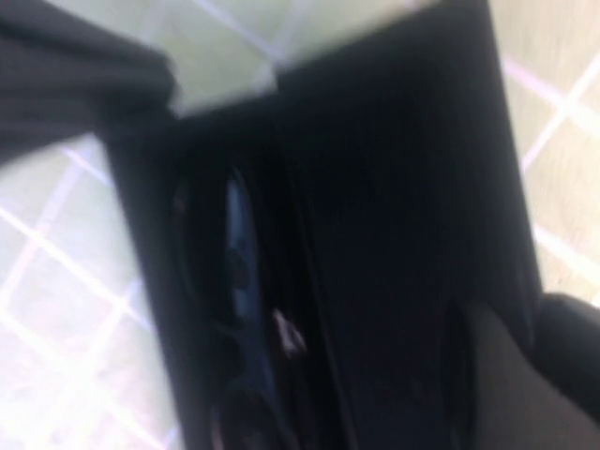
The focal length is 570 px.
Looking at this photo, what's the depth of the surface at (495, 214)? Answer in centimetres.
It's 21.5cm away.
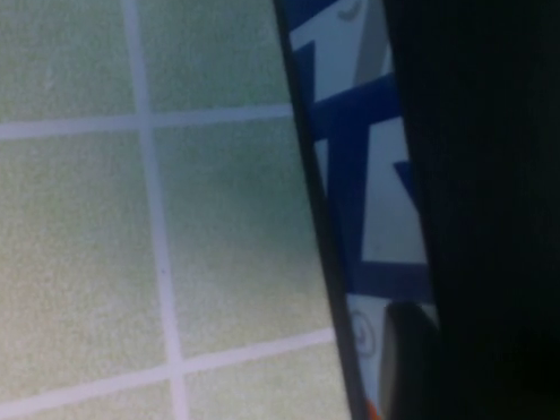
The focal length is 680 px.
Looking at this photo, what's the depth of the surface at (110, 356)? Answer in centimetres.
It's 12.7cm away.
